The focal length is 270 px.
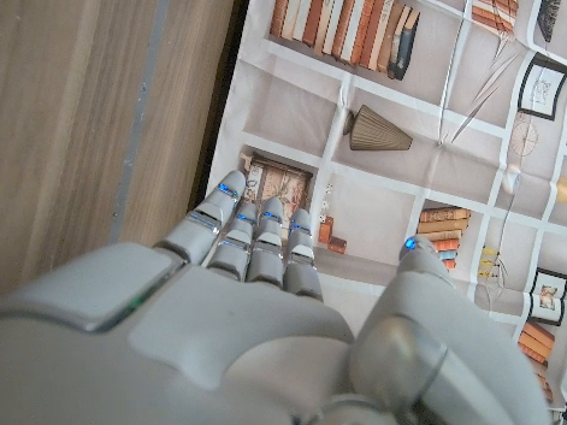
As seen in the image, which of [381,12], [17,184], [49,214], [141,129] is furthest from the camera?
[381,12]

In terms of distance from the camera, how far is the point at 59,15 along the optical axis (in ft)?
0.512

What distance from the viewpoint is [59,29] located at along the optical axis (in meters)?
0.158

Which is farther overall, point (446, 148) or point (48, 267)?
point (446, 148)

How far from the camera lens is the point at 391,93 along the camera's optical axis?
0.476m

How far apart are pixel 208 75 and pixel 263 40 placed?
0.111 m

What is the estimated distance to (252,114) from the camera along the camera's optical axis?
46.1 centimetres

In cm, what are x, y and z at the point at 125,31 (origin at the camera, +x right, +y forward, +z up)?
(-11.2, 21.1, 12.0)

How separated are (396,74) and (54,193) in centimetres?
50.8

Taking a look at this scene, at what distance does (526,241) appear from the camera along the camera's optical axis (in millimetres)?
508

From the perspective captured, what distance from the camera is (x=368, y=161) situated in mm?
487

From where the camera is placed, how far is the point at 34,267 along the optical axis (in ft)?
0.584

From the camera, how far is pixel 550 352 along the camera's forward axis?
517 millimetres

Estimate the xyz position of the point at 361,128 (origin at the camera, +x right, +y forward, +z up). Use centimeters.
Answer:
(14.5, 47.6, 14.2)

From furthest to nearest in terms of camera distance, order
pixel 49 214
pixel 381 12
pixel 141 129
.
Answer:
pixel 381 12 > pixel 141 129 > pixel 49 214

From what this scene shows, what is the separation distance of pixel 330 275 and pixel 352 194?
0.144 meters

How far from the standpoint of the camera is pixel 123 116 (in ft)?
0.762

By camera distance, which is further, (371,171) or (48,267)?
(371,171)

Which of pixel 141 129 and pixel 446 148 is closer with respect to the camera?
pixel 141 129

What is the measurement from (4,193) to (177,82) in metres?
0.210

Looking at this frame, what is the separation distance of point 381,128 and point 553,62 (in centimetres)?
40.4

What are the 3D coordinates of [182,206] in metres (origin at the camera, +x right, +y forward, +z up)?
(-0.155, 0.441, 0.008)

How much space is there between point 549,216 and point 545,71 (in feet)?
0.916
